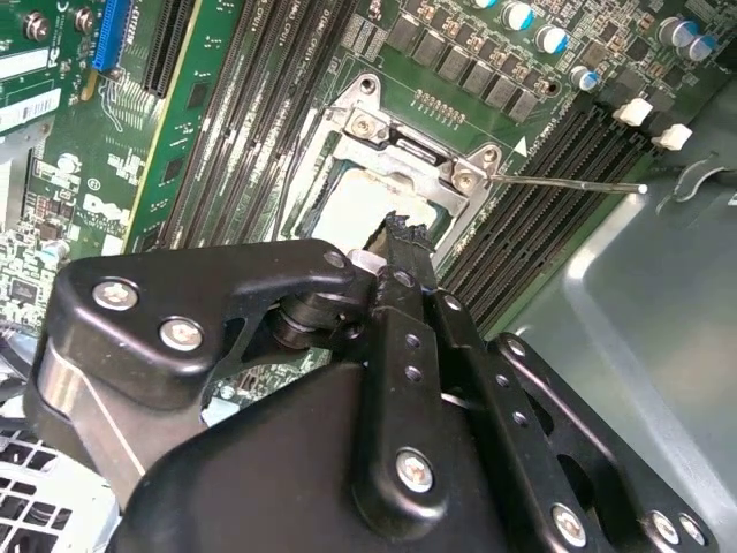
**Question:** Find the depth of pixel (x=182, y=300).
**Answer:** 76mm

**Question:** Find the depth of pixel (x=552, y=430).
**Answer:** 102mm

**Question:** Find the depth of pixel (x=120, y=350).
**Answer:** 64mm

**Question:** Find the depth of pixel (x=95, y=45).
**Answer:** 147mm

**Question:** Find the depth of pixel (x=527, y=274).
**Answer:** 215mm

